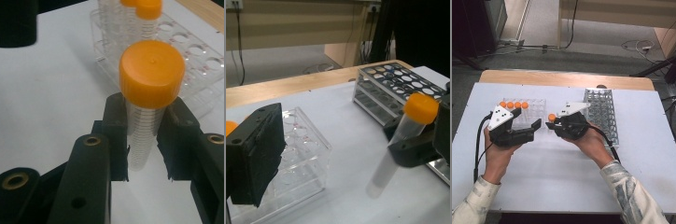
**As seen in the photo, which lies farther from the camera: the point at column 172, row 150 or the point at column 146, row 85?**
the point at column 172, row 150

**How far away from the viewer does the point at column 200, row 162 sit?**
approximately 0.071 meters

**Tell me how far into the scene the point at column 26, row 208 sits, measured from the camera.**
approximately 0.051 meters

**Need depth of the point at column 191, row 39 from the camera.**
approximately 0.208 meters

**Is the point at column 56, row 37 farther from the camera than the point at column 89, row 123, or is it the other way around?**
the point at column 56, row 37

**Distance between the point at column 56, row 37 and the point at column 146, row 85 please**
approximately 0.309 meters

